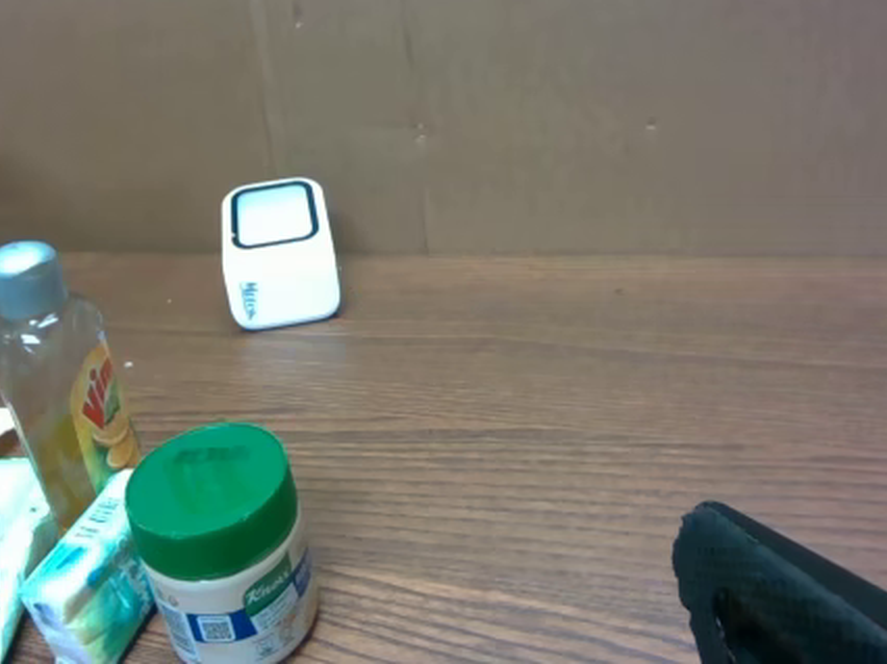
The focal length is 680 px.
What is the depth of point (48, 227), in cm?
80.1
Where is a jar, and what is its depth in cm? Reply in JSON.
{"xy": [211, 490], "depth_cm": 26.4}
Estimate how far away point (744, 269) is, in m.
0.550
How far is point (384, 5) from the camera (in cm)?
57.0
